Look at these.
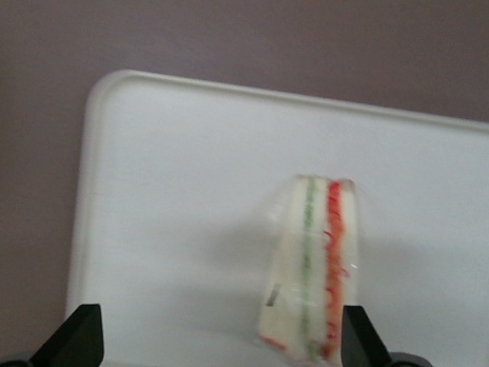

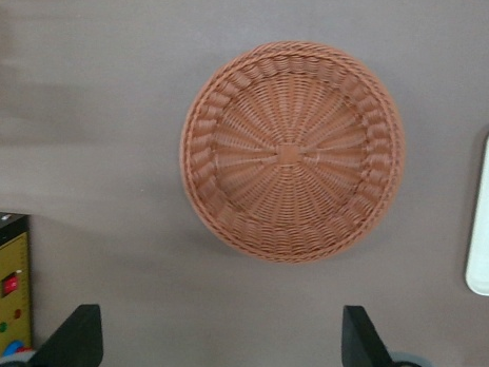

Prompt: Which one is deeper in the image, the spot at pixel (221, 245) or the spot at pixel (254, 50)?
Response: That would be the spot at pixel (221, 245).

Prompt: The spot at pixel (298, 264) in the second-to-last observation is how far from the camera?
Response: Looks like 0.344 metres.

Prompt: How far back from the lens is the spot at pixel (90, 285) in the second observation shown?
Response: Close to 0.642 metres.

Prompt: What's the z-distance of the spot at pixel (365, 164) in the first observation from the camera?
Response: 0.335 metres from the camera.

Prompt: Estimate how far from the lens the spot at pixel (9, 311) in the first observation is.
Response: It's about 0.355 metres away.

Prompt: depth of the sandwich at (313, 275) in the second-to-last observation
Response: About 0.345 metres from the camera.

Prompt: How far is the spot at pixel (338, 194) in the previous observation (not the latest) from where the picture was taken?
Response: Around 0.338 metres.

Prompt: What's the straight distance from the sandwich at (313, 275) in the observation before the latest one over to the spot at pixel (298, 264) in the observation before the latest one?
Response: approx 0.016 metres

